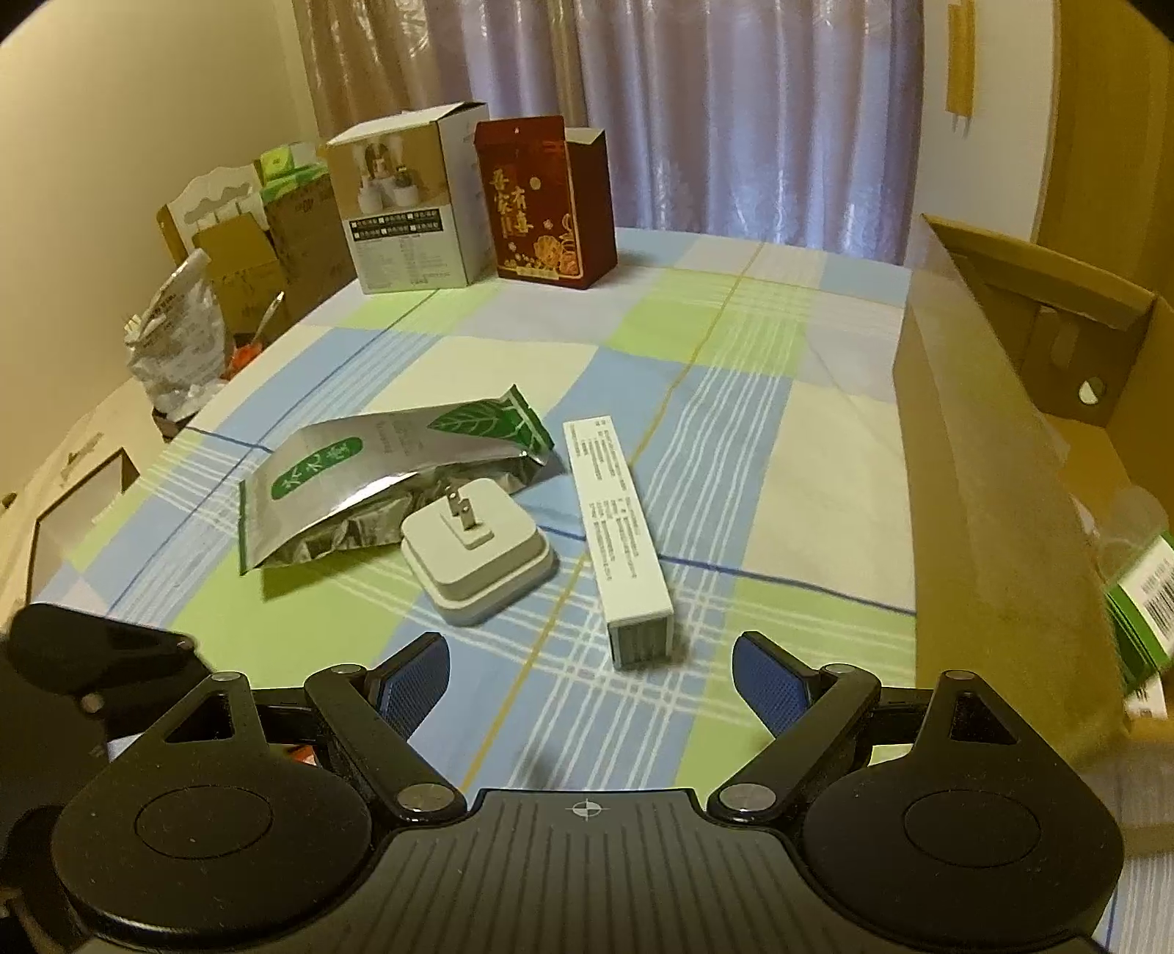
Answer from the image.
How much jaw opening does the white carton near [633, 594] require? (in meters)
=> Looks like 0.026 meters.
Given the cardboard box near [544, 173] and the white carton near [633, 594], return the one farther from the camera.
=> Farther: the cardboard box
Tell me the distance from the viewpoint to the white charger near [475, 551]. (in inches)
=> Looks like 9.7 inches.
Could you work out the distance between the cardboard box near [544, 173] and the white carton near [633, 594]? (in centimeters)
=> Looks like 38.1 centimeters.
